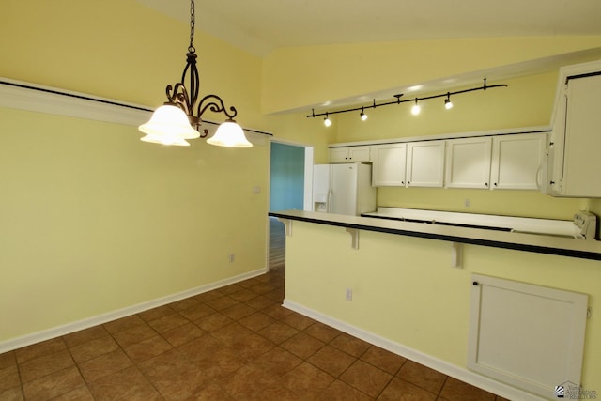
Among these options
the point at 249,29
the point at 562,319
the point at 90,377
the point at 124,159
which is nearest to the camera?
the point at 562,319

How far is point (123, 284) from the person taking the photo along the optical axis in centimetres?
301

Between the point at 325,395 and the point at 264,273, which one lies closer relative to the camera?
the point at 325,395

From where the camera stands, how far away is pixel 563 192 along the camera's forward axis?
1944mm

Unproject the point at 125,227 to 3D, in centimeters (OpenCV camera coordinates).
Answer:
(-188, 29, 299)

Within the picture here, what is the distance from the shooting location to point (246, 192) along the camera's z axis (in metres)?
4.14

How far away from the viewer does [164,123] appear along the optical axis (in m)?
1.59

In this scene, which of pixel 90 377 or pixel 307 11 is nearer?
pixel 90 377

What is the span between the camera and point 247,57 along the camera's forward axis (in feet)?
13.3

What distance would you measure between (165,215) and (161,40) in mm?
1991

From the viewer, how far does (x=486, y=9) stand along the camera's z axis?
1.88 m

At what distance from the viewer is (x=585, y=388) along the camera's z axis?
5.48 ft

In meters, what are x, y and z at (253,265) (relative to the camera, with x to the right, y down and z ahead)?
(-0.74, 1.01, 4.31)

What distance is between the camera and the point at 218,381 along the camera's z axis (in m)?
2.05

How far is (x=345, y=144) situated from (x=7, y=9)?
184 inches

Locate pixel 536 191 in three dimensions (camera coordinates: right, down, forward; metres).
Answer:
(3.32, -0.13, 3.91)

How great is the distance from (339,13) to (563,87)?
1.82m

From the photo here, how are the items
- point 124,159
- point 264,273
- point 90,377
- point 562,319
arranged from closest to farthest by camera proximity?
point 562,319 → point 90,377 → point 124,159 → point 264,273

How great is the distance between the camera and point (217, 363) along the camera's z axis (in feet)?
7.38

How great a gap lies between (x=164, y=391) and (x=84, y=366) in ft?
2.60

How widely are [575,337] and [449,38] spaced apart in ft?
7.81

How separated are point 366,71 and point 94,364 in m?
3.64

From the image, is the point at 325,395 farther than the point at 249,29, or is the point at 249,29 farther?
the point at 249,29
